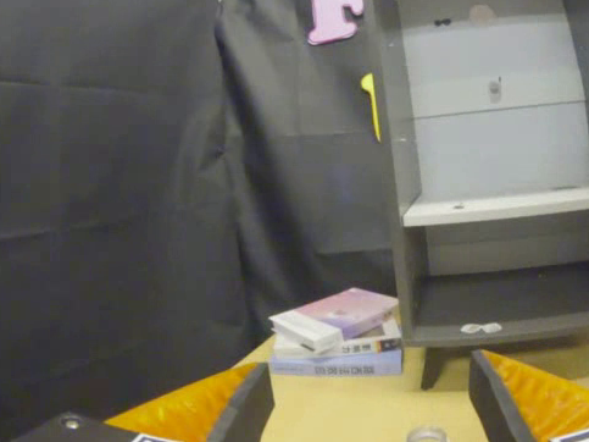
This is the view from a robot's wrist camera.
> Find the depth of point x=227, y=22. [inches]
17.3
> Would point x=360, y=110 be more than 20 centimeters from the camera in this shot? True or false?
true
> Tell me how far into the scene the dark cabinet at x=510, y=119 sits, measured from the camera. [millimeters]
226
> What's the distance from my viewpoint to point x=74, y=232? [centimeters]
30.9
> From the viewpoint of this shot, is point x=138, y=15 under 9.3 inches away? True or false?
false
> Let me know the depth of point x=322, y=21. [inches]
15.9
